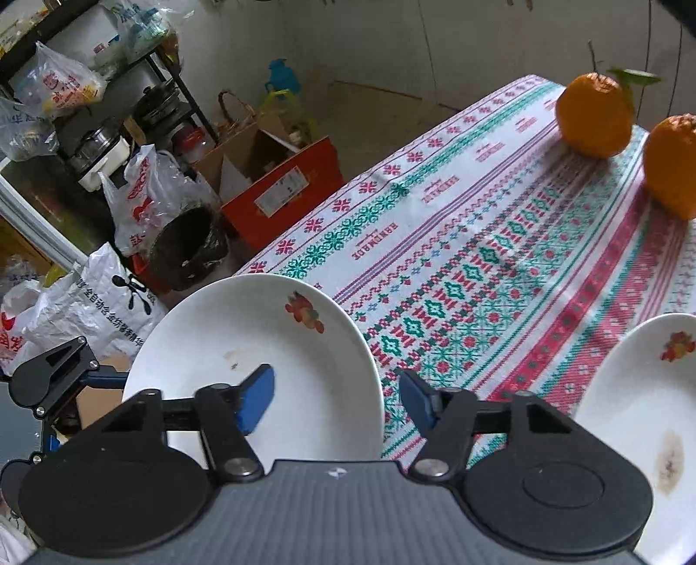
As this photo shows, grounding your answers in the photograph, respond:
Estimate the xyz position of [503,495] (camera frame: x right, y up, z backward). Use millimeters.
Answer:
(30, -36, -45)

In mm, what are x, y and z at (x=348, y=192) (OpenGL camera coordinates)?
(9, 89, -261)

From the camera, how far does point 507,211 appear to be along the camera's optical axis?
0.208 metres

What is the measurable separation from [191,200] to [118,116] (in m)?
0.628

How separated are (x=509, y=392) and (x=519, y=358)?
2.1 centimetres

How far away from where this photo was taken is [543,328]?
16.3cm

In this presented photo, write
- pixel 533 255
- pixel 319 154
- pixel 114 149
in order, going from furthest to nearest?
pixel 114 149, pixel 319 154, pixel 533 255

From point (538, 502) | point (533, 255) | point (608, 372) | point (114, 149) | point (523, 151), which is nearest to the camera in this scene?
point (538, 502)

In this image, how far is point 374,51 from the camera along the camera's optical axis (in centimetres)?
104.3

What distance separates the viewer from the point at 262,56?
1226 millimetres

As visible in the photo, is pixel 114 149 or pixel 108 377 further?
pixel 114 149

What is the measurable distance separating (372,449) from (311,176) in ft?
2.324

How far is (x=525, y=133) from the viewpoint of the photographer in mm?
242

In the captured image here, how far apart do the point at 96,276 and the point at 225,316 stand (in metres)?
0.620

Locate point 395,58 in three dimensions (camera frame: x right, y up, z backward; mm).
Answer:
(229, 945, -1005)

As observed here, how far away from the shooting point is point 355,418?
142mm

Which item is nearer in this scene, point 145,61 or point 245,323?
point 245,323

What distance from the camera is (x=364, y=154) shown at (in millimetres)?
1153

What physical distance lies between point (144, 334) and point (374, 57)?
1327 millimetres

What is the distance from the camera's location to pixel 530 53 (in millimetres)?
586

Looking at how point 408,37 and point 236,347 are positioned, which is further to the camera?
point 408,37

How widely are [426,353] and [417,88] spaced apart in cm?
126.2

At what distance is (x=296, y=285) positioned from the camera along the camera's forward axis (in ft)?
0.558
